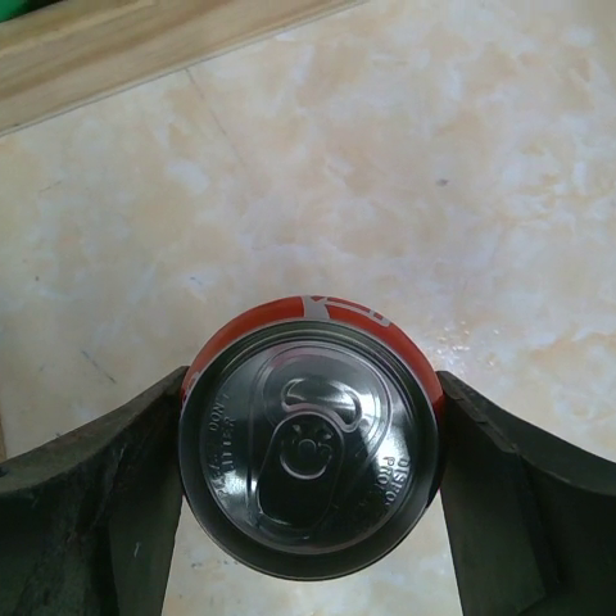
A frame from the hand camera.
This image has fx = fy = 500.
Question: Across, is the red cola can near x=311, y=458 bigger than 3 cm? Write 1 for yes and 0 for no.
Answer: 1

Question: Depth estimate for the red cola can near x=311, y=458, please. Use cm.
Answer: 10.4 cm

